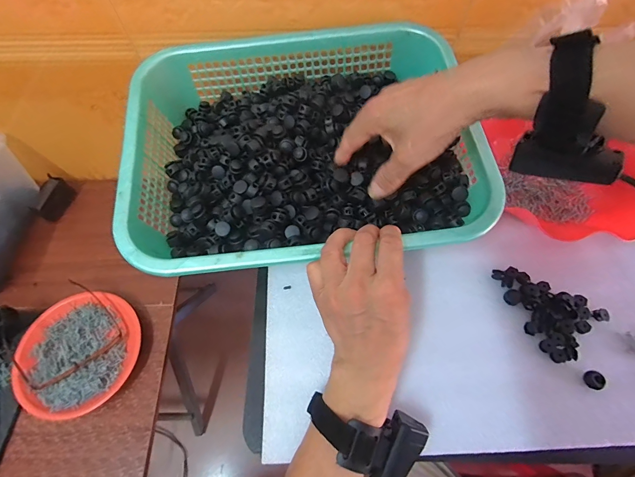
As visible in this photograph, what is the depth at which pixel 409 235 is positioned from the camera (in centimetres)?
32.4

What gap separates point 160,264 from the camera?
12.31 inches

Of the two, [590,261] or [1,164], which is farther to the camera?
[1,164]

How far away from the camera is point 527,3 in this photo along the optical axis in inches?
16.87

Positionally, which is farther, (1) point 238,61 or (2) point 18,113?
(2) point 18,113

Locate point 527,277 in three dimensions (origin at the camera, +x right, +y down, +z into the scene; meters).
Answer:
(0.243, 0.045, 0.396)

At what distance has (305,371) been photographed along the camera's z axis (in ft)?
1.181

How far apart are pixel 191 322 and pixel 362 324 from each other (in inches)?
36.42

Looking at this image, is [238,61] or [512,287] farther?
[238,61]

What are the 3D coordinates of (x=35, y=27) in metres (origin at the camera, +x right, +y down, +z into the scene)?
(-0.384, -0.287, 0.464)

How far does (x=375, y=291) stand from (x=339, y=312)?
1.46 inches

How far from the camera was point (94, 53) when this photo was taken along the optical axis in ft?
1.624

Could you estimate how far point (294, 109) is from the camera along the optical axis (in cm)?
41.3

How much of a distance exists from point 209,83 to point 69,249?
47.3 centimetres

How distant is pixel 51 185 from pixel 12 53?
0.846 ft

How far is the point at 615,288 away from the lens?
394mm

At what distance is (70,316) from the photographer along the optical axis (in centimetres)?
59.3

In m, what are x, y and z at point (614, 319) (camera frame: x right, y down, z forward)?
(0.327, 0.089, 0.376)

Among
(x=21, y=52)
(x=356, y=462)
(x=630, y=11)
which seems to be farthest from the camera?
(x=21, y=52)

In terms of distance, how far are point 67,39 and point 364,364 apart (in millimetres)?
582

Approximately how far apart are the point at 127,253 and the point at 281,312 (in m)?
0.168

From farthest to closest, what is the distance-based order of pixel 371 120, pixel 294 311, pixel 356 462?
pixel 294 311 → pixel 371 120 → pixel 356 462

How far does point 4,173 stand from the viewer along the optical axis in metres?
0.675
